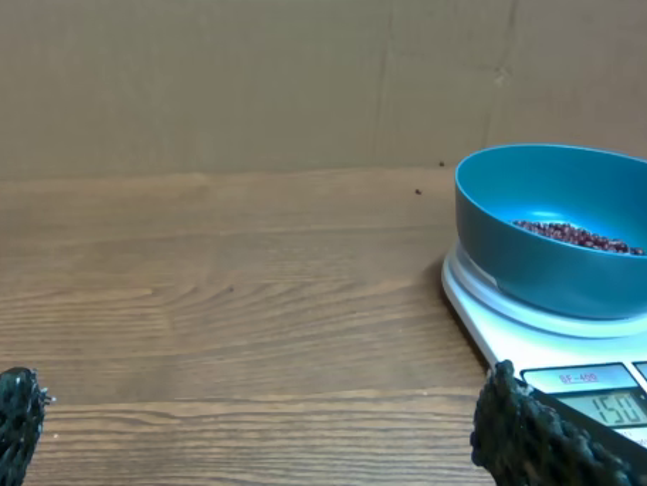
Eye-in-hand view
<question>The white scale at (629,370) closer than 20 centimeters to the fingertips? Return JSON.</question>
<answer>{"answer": false}</answer>
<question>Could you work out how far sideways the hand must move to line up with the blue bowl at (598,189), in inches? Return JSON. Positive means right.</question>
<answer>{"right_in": 11}</answer>
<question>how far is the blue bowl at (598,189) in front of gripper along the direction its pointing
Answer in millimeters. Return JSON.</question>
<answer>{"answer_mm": 281}</answer>
